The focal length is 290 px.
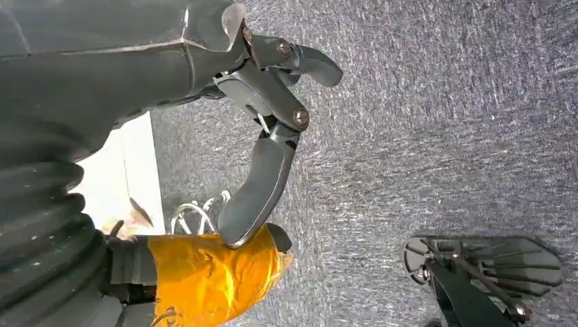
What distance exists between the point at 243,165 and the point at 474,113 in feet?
1.926

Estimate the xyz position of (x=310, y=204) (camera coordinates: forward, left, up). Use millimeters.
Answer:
(718, -40, -97)

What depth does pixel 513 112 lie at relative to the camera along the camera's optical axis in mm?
452

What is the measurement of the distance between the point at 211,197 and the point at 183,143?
0.233 metres

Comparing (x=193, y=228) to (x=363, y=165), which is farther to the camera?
(x=193, y=228)

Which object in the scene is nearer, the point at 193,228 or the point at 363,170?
the point at 363,170

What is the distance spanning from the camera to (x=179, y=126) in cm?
103.8

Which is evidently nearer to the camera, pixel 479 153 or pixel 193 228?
pixel 479 153

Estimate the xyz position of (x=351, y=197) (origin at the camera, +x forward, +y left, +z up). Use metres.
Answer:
(0.647, -0.127, -0.073)

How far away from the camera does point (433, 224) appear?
54.4cm

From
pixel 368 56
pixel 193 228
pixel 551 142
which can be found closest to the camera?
pixel 551 142

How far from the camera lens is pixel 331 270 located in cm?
69.9

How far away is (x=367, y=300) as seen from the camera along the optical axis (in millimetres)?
648

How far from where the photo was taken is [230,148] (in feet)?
2.894

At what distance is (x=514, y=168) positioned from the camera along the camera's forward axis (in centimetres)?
45.8

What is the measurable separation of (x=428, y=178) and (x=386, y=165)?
8.2cm

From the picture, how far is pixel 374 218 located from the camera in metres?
0.617

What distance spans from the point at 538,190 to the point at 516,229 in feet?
0.233

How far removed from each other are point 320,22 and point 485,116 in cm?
39.3

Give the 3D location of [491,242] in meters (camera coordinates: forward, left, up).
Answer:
(0.482, -0.328, -0.130)

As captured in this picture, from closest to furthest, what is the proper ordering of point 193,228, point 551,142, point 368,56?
point 551,142, point 368,56, point 193,228

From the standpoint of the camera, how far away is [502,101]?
460 mm

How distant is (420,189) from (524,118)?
197 mm
